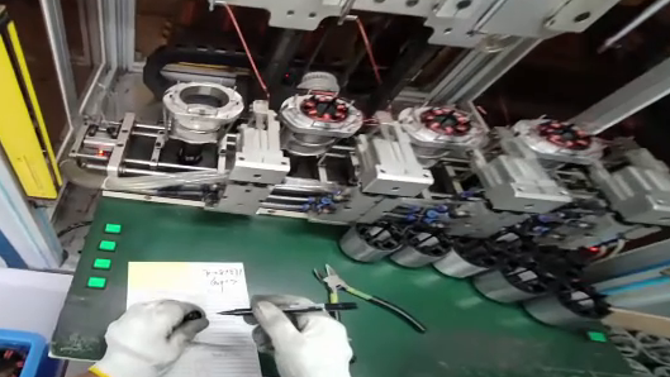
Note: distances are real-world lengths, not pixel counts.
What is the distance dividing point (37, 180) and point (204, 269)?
0.268 metres

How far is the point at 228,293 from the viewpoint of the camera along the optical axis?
1.649ft

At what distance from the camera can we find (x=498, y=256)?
65.7 cm

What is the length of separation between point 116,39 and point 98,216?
716 millimetres

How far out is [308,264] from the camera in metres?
0.588

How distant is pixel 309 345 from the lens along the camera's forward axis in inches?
14.34

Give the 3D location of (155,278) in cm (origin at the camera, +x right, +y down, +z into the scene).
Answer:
(-21.9, 15.7, 47.1)

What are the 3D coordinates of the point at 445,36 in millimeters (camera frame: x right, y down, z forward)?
(142, -290, 710)

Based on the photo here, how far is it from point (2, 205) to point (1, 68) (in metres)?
0.266

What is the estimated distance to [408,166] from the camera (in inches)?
20.09

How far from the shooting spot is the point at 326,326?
1.259ft

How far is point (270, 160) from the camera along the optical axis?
45.4cm

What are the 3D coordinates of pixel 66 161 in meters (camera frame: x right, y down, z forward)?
(-0.408, -0.063, 0.538)

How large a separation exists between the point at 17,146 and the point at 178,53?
0.732 meters

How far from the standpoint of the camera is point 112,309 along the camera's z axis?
16.62 inches

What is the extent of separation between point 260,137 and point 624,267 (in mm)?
728

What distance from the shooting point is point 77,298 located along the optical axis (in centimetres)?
41.0
